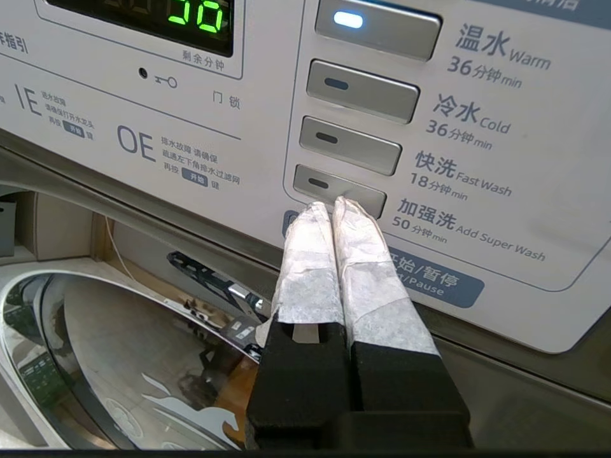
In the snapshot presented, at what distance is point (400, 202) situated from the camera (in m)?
0.12

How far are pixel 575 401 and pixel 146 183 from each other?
0.18m

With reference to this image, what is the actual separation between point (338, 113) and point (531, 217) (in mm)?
58

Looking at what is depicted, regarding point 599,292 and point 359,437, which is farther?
point 599,292

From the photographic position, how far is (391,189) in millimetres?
120

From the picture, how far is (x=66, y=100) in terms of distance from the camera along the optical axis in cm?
15.3

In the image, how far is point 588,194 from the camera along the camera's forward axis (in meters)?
0.10

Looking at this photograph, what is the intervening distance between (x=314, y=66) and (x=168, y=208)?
0.302 feet

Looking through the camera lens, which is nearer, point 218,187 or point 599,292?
point 599,292

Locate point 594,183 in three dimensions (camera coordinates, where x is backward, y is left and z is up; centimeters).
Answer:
(-9.8, -6.9, 1.1)

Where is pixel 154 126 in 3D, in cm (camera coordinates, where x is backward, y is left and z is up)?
(-14.2, 5.3, 3.6)

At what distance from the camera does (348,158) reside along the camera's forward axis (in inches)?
4.68

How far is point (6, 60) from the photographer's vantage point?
0.16 metres

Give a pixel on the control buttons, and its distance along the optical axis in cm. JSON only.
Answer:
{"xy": [340, 191], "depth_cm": 12.7}

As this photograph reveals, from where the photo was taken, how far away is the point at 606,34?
81 mm

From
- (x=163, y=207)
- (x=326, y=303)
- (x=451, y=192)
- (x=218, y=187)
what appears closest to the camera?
(x=326, y=303)

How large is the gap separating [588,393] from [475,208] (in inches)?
3.34

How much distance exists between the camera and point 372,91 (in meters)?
0.10
